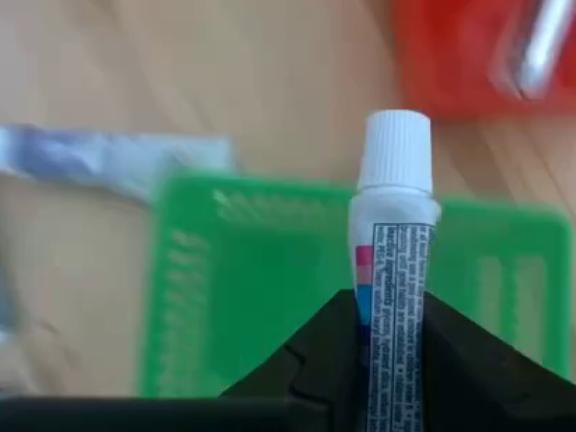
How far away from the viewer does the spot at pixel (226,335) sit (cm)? 20
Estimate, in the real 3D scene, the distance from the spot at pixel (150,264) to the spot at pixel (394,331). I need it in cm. 14
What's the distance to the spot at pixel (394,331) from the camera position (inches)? 3
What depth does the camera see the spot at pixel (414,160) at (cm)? 9
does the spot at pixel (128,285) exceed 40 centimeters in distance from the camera no
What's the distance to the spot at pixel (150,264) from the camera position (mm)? 204
